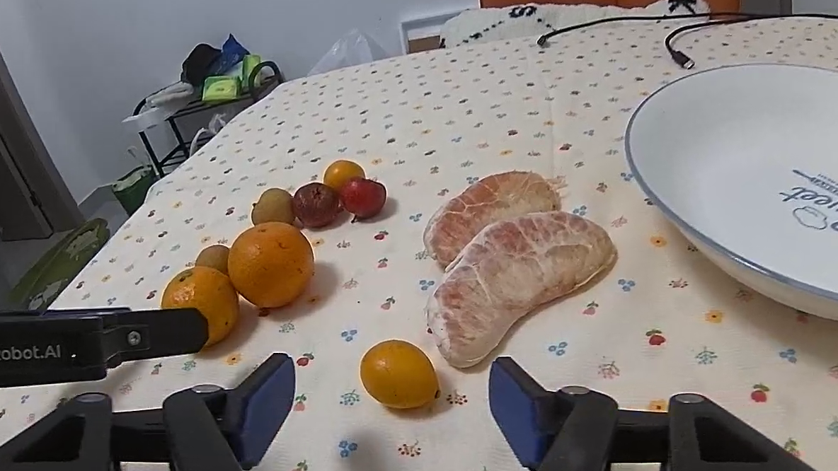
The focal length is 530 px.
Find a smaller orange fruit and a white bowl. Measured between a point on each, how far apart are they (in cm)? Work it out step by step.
Smaller orange fruit: pixel (396, 373), depth ≈ 17.7 cm
White bowl: pixel (801, 178), depth ≈ 21.0 cm
Difference in the image plane ≈ 22.2 cm
Depth difference = 21.0 - 17.7 = 3.3 cm
Total distance = sqrt(difference in the image plane^2 + depth difference^2) = sqrt(22.2^2 + 3.3^2) = 22.4 cm
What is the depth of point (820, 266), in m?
0.166
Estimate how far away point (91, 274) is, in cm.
34.6
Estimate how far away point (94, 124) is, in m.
2.335
